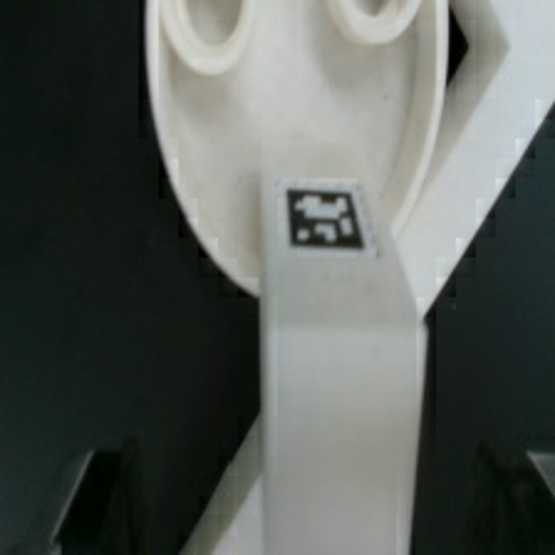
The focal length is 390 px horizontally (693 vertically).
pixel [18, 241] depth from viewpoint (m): 0.171
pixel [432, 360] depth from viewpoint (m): 0.188
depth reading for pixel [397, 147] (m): 0.158
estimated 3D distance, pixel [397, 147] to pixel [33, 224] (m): 0.156
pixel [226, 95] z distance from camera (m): 0.153
